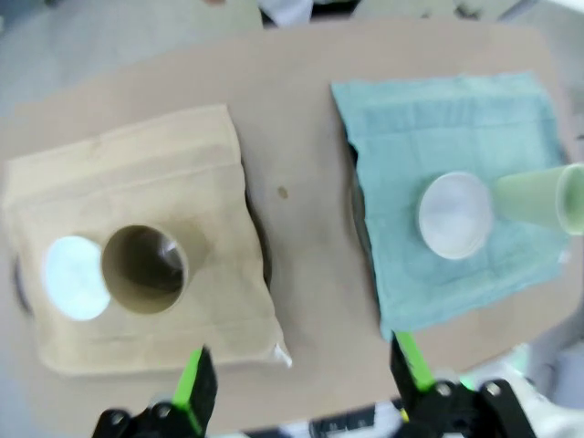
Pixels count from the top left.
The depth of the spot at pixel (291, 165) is 17 in.
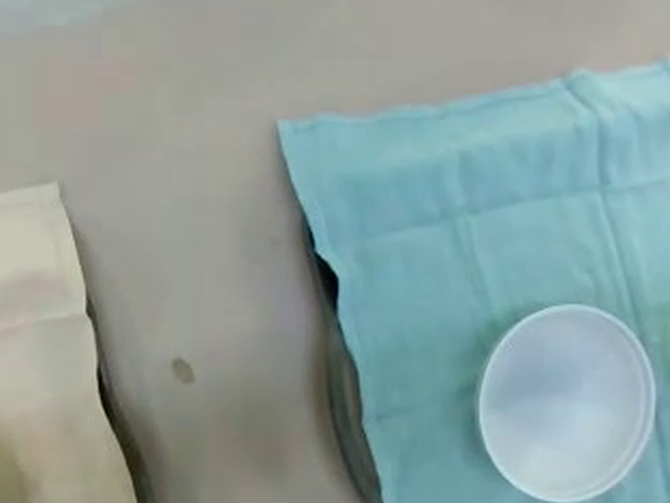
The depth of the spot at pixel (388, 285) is 19 in.
